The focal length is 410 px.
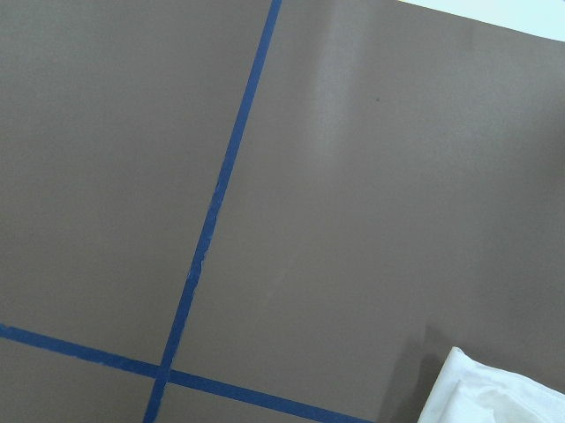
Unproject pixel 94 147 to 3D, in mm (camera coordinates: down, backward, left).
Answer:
(-60, -369, 170)

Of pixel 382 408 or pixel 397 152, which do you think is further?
pixel 397 152

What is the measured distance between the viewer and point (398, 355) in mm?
337

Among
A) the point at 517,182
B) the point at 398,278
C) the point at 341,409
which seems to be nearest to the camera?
the point at 341,409

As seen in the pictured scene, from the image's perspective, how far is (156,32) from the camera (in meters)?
0.40

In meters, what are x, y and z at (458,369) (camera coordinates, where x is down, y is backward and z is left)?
(0.124, -0.326, -0.140)

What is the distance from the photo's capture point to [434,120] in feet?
1.28

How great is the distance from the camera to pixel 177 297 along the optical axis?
341mm

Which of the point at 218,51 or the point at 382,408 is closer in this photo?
the point at 382,408

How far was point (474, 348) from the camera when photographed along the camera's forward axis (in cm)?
34.2

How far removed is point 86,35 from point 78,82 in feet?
0.17

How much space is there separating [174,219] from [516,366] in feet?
1.03

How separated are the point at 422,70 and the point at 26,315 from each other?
41.7 cm

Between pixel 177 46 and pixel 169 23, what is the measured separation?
0.089 ft

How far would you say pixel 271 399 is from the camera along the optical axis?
1.066 feet

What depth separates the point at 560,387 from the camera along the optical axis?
1.108 feet

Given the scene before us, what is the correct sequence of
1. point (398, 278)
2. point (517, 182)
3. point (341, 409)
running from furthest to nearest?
point (517, 182) → point (398, 278) → point (341, 409)

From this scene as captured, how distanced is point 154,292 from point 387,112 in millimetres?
267

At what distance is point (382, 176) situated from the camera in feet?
1.23

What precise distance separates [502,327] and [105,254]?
34.2 cm

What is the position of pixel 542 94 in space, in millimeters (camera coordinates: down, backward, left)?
(-118, -403, -256)

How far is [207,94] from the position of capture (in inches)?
15.22

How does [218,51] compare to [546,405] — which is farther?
[218,51]
